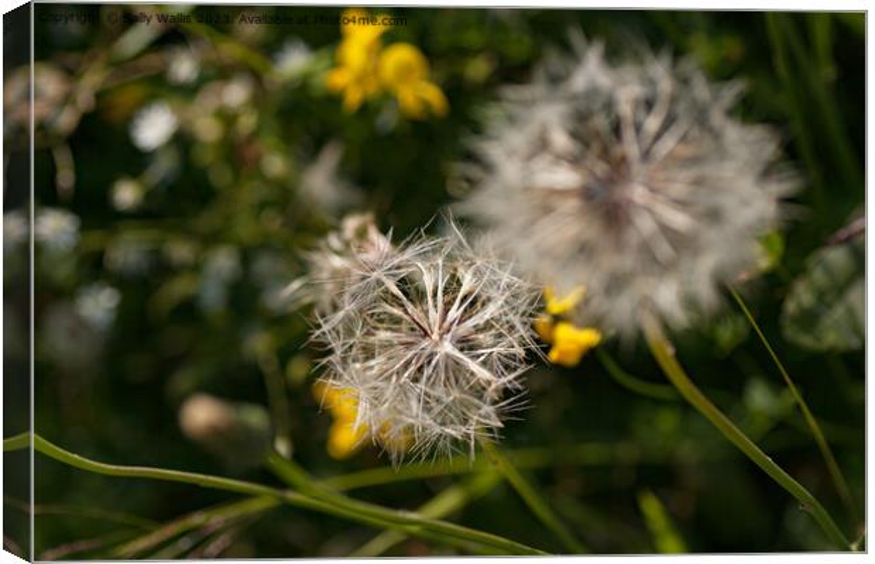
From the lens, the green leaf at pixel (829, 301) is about 28.6 centimeters away.
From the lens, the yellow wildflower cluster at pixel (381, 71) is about 33.5 centimeters away.
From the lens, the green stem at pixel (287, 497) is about 25.1 centimeters away.
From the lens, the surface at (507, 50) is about 34.6 centimeters away.
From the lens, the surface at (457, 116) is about 35.7 centimeters away.
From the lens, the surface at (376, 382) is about 23.5 centimeters away.
